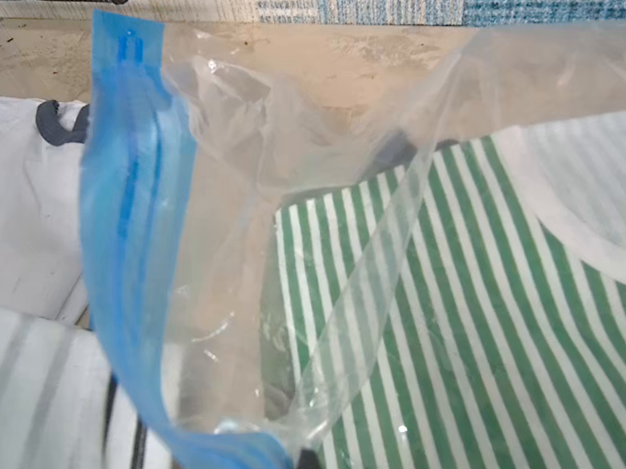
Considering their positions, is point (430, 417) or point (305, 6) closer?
point (430, 417)

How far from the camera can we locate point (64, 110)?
1.278 feet

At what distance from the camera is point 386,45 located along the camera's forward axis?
0.396m

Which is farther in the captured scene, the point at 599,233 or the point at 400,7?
the point at 400,7

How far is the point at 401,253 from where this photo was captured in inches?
8.46

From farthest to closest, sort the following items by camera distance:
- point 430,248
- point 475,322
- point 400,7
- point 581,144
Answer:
point 400,7 > point 581,144 > point 430,248 > point 475,322

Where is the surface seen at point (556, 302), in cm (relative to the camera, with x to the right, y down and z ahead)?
(10.0, 2.6, 19.2)

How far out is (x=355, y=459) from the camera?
0.173 meters

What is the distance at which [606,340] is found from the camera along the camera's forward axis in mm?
182

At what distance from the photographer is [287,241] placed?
236mm

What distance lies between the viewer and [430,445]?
0.170 m

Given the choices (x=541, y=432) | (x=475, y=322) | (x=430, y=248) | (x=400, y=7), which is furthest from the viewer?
(x=400, y=7)

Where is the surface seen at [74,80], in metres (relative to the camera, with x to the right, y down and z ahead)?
(-0.247, -0.148, 0.452)

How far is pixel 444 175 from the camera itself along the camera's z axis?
0.765 ft

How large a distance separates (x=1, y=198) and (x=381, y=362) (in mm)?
320

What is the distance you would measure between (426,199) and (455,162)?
1.02 inches

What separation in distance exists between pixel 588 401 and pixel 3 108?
49.8 cm

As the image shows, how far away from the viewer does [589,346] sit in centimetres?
18.1

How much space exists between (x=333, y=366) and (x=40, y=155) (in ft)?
1.005

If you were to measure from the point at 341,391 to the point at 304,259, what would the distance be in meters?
0.065

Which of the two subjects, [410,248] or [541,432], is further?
[410,248]

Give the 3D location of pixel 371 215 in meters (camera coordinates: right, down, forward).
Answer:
(0.029, -0.009, 0.231)

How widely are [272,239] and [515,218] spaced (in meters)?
0.119
